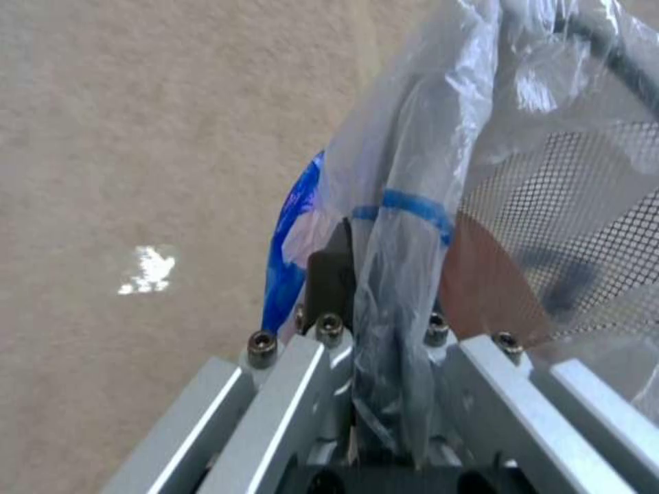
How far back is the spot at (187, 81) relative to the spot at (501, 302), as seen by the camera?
251 mm

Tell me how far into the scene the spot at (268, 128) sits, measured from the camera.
479 mm

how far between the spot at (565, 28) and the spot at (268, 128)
404 mm

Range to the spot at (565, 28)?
120 mm

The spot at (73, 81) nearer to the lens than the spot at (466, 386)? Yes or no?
no

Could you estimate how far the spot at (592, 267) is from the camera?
180 mm

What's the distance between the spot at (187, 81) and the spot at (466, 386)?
483 mm

